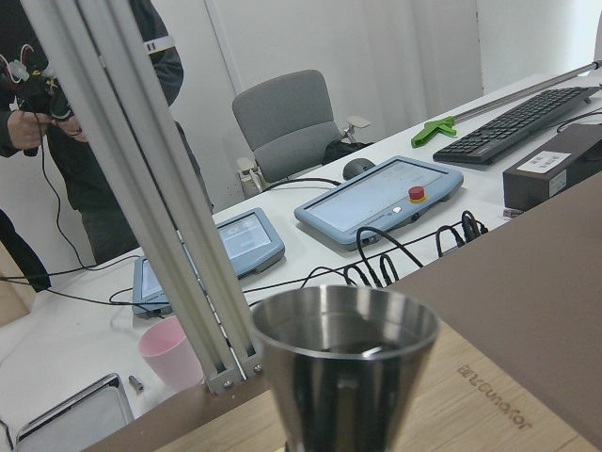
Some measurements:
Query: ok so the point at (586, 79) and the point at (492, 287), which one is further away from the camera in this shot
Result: Measured from the camera, the farther of the point at (586, 79) and the point at (492, 287) is the point at (586, 79).
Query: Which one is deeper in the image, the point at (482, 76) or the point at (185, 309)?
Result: Comparing the point at (482, 76) and the point at (185, 309), the more distant object is the point at (482, 76).
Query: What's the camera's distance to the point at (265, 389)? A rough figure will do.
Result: Looking through the camera, the point at (265, 389) is about 42 cm away.
